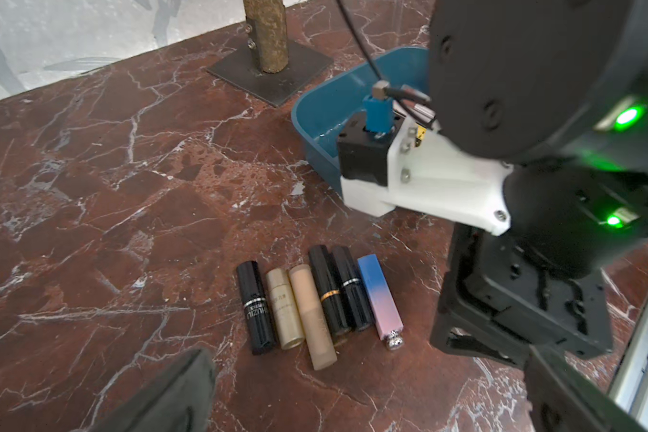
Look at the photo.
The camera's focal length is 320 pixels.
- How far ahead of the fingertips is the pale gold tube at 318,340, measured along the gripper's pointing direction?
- About 4.7 inches
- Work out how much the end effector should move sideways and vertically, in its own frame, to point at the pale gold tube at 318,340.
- Left: 1.6 inches, then down: 5.6 inches
